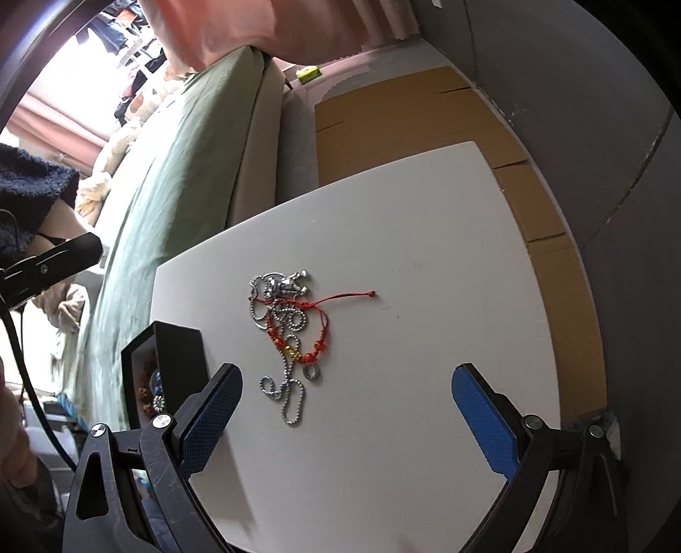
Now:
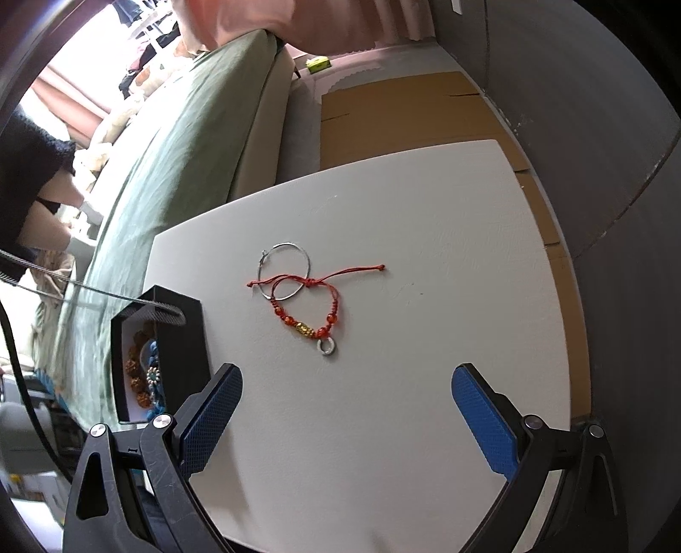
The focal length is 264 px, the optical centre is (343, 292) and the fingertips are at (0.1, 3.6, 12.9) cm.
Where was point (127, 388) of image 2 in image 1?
[140, 413]
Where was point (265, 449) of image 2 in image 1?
[265, 465]
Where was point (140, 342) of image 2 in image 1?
[149, 370]
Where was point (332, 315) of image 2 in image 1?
[321, 341]
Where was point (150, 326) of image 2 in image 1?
[155, 358]
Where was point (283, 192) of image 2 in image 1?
[274, 217]
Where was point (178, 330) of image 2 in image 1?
[180, 360]
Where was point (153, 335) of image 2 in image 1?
[157, 366]
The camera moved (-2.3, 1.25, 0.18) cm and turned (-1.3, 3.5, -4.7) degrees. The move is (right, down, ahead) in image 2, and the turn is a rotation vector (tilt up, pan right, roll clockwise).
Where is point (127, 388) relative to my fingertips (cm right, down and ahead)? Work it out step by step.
In image 1: (140, 413)
Lens distortion: too large to triangulate
Depth by eye ≈ 18.9 cm
Right of the camera ≈ -22.4 cm
Down from the camera ≈ 9.9 cm
Offset = (right, down, depth) - fingertips = (-22.4, 9.9, 18.9) - (0.1, 3.6, 12.9) = (-22.5, 6.3, 6.0) cm
Between the fingers? no
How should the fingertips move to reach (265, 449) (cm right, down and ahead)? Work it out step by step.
In image 1: (265, 465)
Lens distortion: too large to triangulate
Depth by eye ≈ 17.4 cm
Right of the camera ≈ -6.1 cm
Down from the camera ≈ 12.4 cm
Offset = (right, down, depth) - fingertips = (-6.1, 12.4, 17.4) - (0.1, 3.6, 12.9) = (-6.2, 8.8, 4.5) cm
Between the fingers? no
